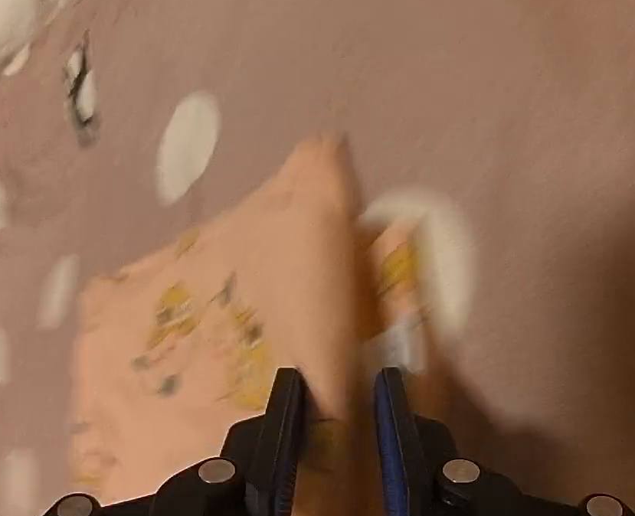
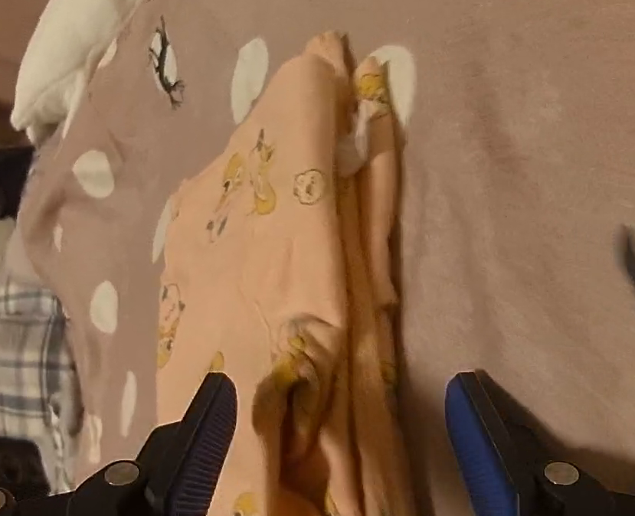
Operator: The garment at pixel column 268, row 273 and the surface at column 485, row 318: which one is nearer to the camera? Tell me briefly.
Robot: The surface at column 485, row 318.
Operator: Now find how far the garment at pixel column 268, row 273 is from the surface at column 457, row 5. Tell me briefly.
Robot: roughly 4.9 inches
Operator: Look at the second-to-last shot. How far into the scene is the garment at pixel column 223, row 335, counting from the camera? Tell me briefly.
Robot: That's 6.2 inches.
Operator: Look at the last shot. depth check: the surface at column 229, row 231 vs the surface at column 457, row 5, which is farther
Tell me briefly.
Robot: The surface at column 229, row 231 is more distant.
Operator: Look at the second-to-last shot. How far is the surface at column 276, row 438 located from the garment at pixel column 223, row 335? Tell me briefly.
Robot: Close to 2.8 inches.
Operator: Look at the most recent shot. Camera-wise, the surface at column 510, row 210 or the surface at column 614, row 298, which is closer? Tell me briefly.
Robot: The surface at column 614, row 298 is nearer.
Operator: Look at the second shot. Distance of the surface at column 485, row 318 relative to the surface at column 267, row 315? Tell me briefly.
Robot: That's roughly 3.2 inches.
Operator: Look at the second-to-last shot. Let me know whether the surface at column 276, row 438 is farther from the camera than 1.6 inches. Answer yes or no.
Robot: yes
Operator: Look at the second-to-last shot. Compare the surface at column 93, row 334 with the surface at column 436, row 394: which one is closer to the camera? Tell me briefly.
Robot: The surface at column 436, row 394 is closest.
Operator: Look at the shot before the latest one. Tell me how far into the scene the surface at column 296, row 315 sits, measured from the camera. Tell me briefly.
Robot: 5.4 inches or so.
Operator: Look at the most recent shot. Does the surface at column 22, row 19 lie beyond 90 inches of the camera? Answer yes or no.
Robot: no
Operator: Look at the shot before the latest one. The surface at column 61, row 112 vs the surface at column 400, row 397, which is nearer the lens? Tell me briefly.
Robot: It looks like the surface at column 400, row 397 is nearer.
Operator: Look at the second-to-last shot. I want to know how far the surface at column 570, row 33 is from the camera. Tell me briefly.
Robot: Estimated at 5.2 inches.
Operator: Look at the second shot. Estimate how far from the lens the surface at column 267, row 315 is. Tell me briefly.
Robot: Its depth is about 6.6 inches.
